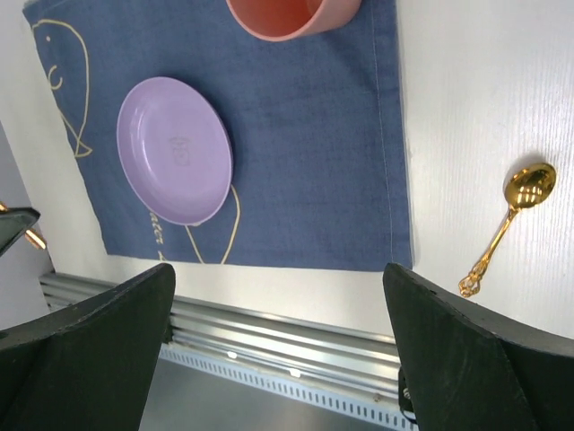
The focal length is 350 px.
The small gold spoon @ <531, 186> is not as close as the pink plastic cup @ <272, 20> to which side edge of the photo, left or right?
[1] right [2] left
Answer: 2
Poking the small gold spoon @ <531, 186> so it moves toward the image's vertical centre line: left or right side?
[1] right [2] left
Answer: 1
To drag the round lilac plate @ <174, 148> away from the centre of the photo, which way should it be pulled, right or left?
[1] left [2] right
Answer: 1
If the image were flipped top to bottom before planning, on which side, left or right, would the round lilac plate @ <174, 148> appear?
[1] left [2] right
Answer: 1
